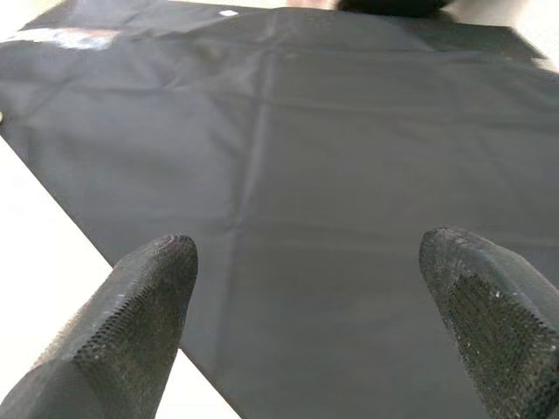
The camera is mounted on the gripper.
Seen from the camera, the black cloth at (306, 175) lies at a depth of 13 inches.
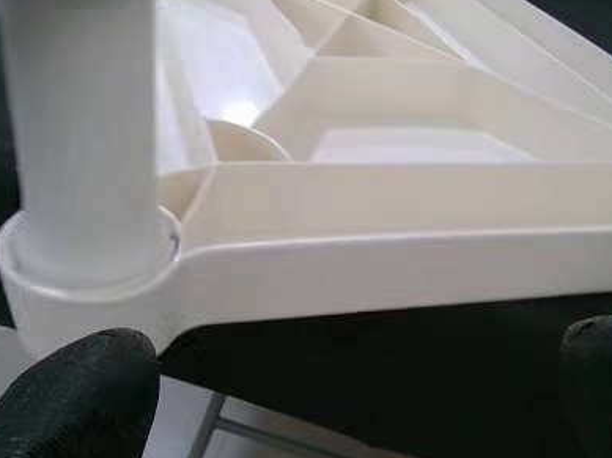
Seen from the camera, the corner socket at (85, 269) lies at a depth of 8 inches.
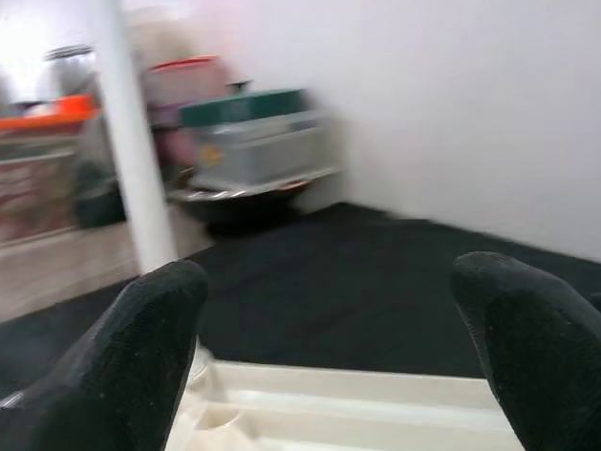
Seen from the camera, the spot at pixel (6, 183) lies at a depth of 33 inches.
